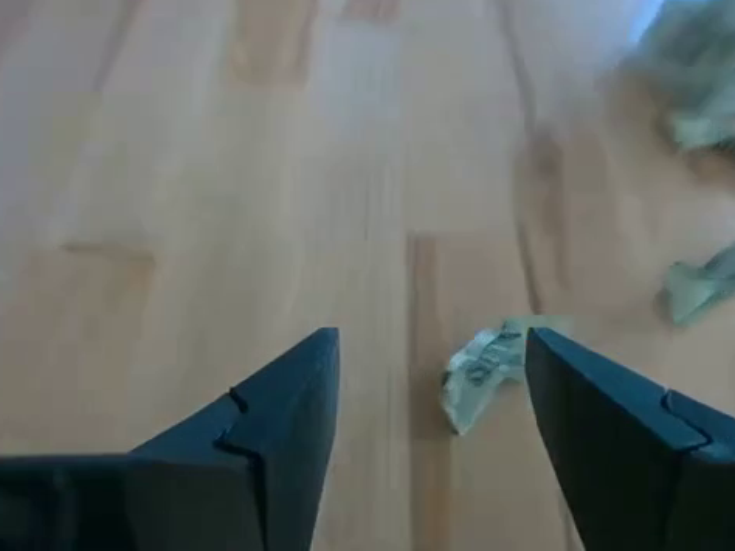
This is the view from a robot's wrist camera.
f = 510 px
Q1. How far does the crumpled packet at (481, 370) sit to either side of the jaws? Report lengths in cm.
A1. Right: 1.5 centimetres.

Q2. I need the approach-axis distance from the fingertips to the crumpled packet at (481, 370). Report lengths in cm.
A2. Approximately 4.1 centimetres.

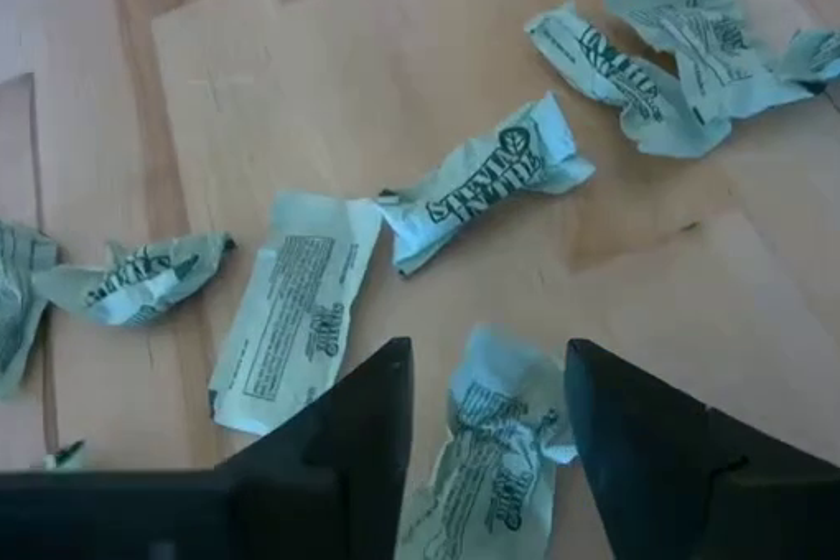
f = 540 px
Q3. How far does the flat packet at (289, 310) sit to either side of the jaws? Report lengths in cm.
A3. Left: 4.8 centimetres.

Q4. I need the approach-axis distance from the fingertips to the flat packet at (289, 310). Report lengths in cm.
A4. Approximately 2.2 centimetres.

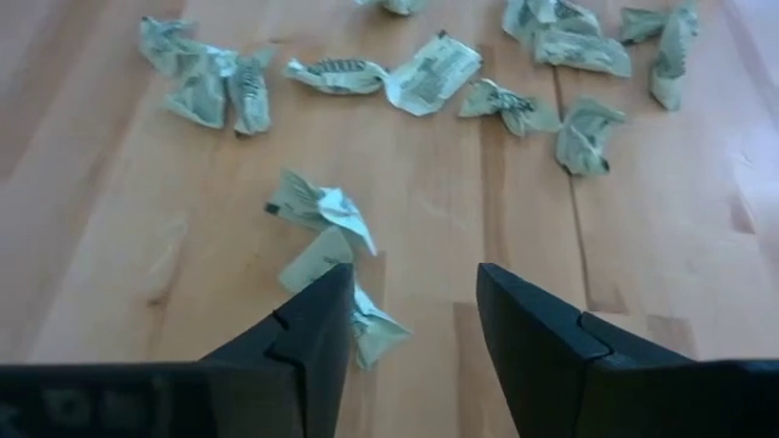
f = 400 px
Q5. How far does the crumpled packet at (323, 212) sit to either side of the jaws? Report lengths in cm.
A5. Left: 3.6 centimetres.

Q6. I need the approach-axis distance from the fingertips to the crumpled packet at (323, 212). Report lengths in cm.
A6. Approximately 5.3 centimetres.

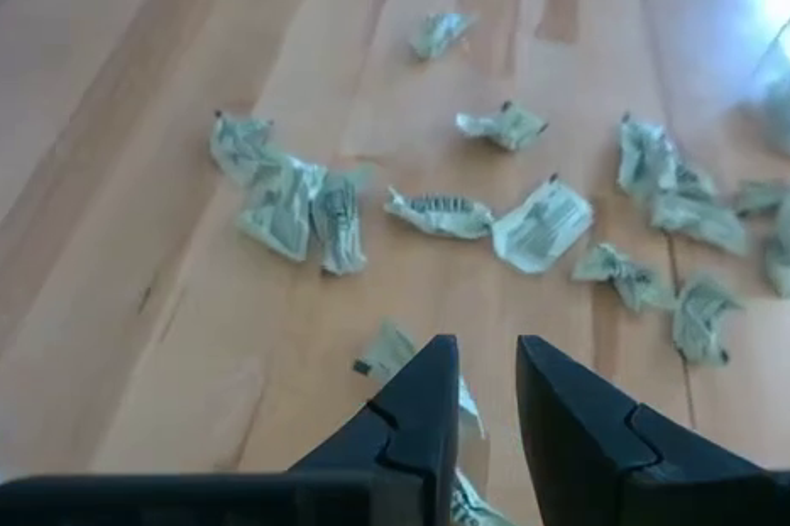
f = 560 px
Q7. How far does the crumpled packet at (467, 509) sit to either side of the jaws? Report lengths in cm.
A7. Left: 0.4 centimetres.

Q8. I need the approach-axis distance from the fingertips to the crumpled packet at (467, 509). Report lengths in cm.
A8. Approximately 5.2 centimetres.

